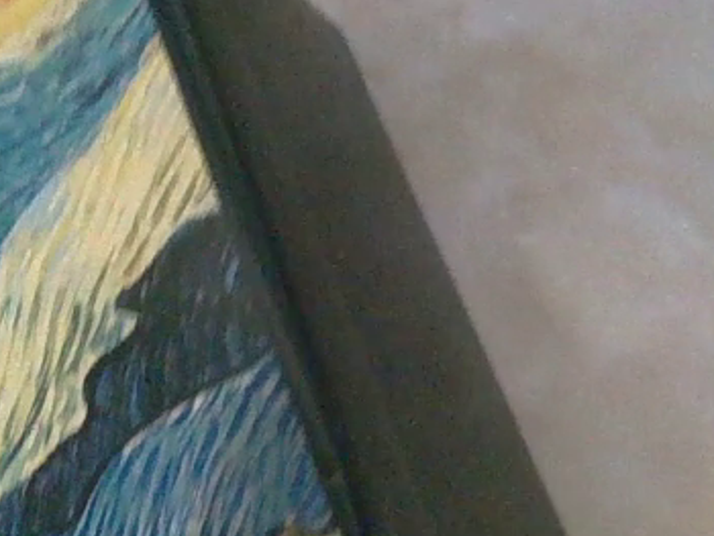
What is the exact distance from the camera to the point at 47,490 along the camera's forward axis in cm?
10.2

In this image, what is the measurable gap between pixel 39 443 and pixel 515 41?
127mm

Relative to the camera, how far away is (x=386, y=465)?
9.2 centimetres

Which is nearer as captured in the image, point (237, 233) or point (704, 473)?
point (237, 233)

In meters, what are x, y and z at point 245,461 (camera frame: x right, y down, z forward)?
(-0.012, 0.022, 0.089)

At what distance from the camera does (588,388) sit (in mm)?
158

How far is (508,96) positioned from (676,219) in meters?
0.044

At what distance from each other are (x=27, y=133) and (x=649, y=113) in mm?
116

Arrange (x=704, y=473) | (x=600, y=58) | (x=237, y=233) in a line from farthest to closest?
(x=600, y=58), (x=704, y=473), (x=237, y=233)

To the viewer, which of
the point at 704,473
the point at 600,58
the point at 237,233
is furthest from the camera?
the point at 600,58

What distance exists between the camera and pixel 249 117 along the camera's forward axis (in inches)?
4.19

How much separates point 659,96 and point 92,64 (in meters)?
0.109

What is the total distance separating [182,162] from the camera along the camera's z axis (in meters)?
0.100

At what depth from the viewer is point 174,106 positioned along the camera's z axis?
0.102 metres

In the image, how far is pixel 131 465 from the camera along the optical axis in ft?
0.316

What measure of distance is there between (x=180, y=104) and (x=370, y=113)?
3.30 inches

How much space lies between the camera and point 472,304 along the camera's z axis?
0.171 meters

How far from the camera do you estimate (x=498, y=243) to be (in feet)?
0.559

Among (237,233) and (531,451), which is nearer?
(237,233)

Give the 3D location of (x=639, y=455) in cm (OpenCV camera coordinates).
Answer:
(5.4, 3.6, 15.1)

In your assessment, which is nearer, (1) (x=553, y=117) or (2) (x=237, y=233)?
(2) (x=237, y=233)

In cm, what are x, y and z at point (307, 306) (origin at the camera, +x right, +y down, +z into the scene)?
(-0.6, 0.5, 9.4)
